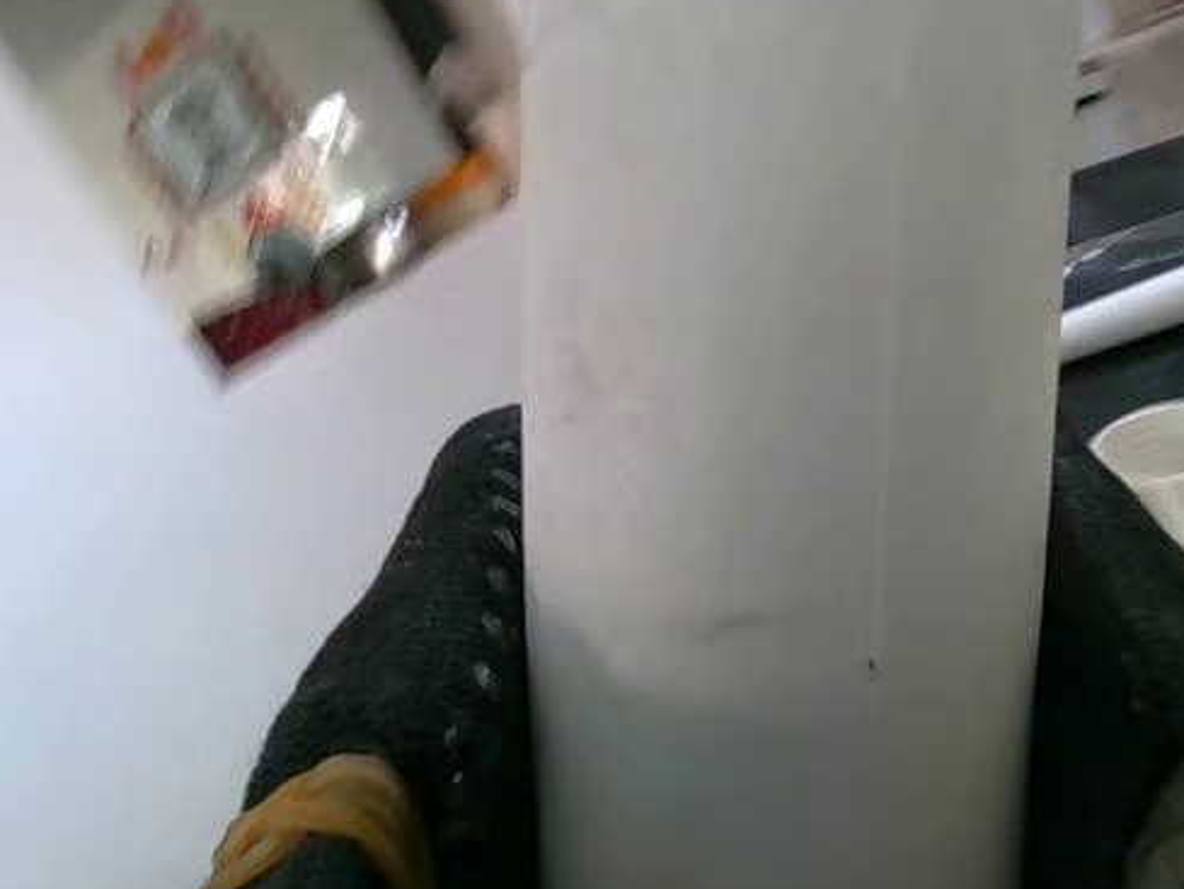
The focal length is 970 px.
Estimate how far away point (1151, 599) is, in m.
0.061
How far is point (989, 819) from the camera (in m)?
0.063
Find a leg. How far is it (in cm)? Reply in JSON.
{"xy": [805, 320], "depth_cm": 5.4}
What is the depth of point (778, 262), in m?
0.054
